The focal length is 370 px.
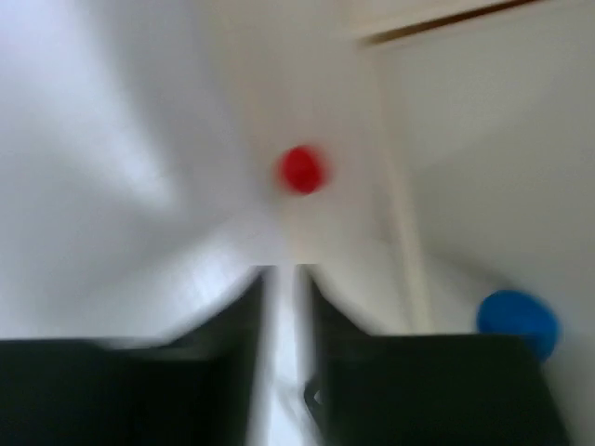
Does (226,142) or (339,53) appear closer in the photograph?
(339,53)

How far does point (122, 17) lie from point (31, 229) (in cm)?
8.3

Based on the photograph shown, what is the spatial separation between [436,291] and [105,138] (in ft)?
0.431

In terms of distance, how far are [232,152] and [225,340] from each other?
10.3cm

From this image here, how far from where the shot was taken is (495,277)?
4.02 inches

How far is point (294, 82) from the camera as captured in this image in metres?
0.139

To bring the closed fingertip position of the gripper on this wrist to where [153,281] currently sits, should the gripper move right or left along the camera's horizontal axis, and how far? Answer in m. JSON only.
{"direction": "left", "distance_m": 0.058}

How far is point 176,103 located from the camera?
146 millimetres

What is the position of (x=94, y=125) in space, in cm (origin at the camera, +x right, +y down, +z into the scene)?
(-7.5, -3.6, 13.3)

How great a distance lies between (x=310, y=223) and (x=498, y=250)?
93 millimetres

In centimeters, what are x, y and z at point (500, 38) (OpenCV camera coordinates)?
(4.1, -3.8, 7.3)

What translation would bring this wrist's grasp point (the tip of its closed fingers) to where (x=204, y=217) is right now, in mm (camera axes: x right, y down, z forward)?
(-37, -23, 15)

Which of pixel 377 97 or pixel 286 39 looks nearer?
pixel 377 97

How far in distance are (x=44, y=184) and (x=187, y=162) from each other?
0.170ft

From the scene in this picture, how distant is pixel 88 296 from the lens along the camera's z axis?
145mm

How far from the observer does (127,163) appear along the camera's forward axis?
142 mm

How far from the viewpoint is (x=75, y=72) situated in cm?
12.6

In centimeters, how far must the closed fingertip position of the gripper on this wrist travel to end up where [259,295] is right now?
1.4

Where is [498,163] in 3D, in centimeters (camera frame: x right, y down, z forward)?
(4.7, -1.5, 8.6)

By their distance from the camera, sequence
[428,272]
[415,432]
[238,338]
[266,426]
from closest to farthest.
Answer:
1. [415,432]
2. [238,338]
3. [428,272]
4. [266,426]

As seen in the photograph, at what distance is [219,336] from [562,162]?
8.1 centimetres

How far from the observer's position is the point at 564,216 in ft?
0.260

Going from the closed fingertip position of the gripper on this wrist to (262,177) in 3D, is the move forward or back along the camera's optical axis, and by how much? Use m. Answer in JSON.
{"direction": "forward", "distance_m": 0.026}

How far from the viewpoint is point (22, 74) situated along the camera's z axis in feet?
0.389

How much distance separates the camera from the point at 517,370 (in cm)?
3.2

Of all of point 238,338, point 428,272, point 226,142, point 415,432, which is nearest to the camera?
point 415,432

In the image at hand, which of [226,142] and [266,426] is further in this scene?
[266,426]
